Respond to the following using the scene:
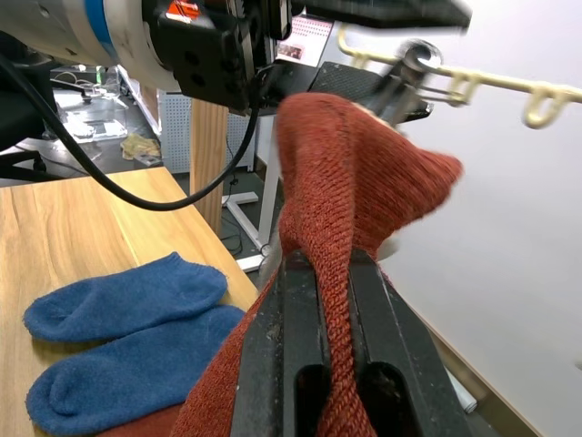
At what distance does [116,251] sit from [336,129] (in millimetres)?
378

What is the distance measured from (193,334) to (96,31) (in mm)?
246

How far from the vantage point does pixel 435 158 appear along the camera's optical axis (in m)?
0.102

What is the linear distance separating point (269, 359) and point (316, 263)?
22mm

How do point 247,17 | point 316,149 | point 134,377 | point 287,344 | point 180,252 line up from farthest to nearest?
point 180,252
point 134,377
point 247,17
point 316,149
point 287,344

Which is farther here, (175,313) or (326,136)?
(175,313)

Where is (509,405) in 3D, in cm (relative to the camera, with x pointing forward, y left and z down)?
(99.4, -62.1, 53.4)

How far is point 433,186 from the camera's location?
3.94 inches

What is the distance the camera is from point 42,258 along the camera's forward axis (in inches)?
14.71

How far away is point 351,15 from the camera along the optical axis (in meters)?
0.120

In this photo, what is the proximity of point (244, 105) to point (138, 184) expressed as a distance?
42.6 centimetres

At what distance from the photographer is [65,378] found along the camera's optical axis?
25.2 centimetres

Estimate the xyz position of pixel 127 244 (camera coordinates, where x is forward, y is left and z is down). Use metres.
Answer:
(0.413, 0.191, 0.032)

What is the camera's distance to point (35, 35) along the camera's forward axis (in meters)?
0.164

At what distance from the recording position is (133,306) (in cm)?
32.5

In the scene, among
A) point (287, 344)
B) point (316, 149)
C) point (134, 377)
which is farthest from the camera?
point (134, 377)

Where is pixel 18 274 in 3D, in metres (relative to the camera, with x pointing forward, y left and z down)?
(0.350, 0.272, 0.057)

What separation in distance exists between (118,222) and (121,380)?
23.2 centimetres

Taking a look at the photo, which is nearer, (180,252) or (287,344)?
(287,344)

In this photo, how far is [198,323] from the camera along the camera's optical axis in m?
0.324

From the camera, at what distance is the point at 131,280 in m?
0.353

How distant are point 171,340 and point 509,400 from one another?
3.617 ft
